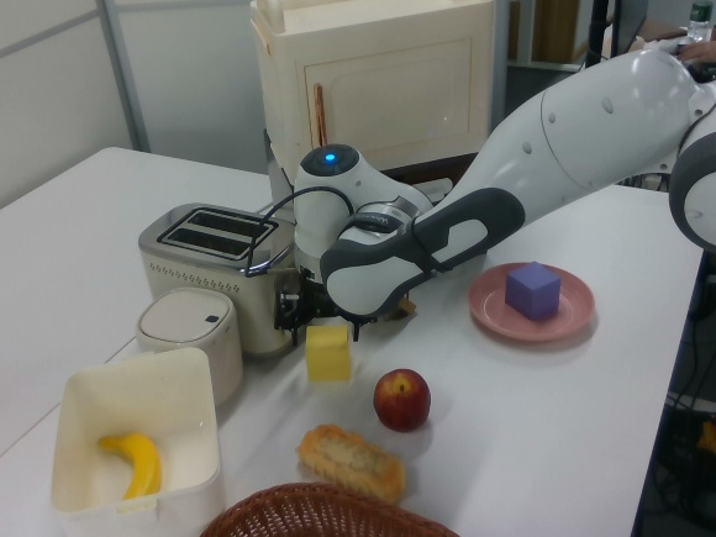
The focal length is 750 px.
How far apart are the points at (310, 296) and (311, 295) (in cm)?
0.4
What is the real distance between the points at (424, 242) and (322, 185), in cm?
16.2
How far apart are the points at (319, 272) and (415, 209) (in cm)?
16.3
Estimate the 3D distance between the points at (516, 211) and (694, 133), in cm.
16.5
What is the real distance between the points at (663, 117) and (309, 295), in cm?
52.2
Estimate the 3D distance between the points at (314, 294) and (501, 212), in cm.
35.8
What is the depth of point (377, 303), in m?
0.824
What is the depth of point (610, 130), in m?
0.650
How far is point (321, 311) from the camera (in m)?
1.055
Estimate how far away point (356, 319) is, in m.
1.086
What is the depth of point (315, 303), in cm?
102.1
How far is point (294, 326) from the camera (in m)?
1.083
